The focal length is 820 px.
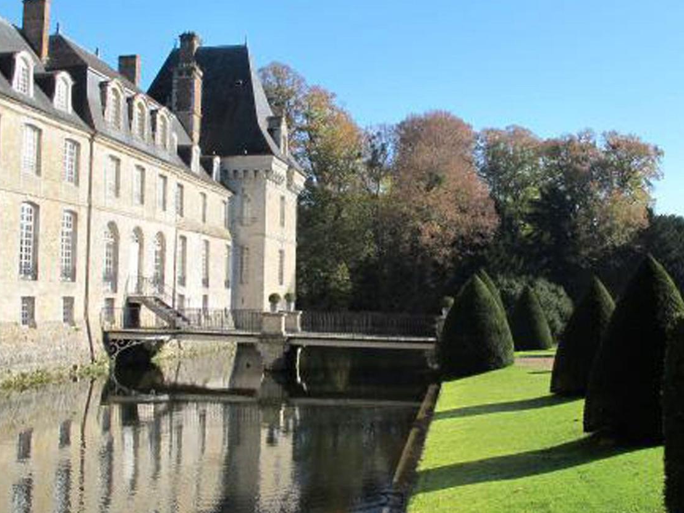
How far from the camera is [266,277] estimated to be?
36948mm

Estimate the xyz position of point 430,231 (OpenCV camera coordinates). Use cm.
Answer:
(418, -118, 3856)

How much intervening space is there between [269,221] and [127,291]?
1074 cm

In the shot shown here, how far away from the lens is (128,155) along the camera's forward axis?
88.0 ft

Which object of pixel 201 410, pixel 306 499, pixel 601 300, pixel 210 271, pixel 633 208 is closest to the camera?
pixel 306 499

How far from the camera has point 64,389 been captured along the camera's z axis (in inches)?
779

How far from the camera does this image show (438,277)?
131ft

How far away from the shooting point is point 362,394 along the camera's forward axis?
70.6ft

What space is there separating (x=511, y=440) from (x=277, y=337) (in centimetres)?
1540

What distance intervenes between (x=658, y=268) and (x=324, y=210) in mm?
33438

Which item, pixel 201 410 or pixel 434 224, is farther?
pixel 434 224

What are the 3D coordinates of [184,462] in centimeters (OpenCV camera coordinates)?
(-225, 293, 1170)

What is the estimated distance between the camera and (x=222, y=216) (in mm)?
35686

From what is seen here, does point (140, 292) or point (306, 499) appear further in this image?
point (140, 292)

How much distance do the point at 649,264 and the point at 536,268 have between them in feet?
104

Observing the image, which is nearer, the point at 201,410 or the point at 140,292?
the point at 201,410

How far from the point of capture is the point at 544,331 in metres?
27.5

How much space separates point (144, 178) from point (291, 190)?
11.6 metres

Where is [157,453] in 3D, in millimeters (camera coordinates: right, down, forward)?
(-2774, 2964, 12342)

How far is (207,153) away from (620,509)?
103ft

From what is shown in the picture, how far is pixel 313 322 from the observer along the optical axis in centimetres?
3418

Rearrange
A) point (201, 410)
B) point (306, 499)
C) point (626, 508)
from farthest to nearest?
point (201, 410) → point (306, 499) → point (626, 508)

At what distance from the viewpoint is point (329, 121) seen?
43590mm
